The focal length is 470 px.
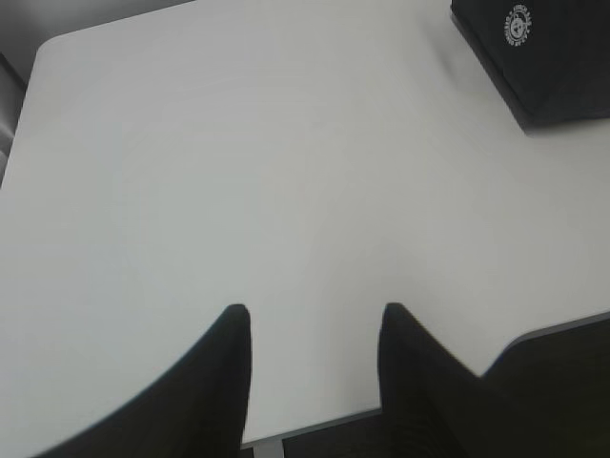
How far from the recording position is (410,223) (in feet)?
1.125

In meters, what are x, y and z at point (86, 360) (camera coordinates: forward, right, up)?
(0.324, -0.150, -0.101)

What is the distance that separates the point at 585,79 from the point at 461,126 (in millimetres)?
92

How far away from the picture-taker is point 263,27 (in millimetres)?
511

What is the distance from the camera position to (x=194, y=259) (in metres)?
0.356

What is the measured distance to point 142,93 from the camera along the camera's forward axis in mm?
480

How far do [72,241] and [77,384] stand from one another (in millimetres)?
120

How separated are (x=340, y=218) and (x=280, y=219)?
47mm

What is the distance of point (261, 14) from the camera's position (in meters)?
0.524

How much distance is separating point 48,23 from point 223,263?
41.3 cm

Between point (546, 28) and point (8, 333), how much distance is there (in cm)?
43.9

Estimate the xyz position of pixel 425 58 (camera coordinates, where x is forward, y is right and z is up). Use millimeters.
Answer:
(440, 112, 144)

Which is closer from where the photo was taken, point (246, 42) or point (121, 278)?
point (121, 278)

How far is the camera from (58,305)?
0.352 meters

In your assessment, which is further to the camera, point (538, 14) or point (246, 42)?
point (246, 42)

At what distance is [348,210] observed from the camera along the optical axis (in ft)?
1.174

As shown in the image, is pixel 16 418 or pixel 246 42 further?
pixel 246 42

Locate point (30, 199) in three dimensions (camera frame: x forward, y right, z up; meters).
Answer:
(0.420, -0.244, 0.012)

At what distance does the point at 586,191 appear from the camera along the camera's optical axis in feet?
1.100

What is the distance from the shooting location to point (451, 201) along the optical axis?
347mm

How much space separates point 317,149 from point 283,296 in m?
0.136
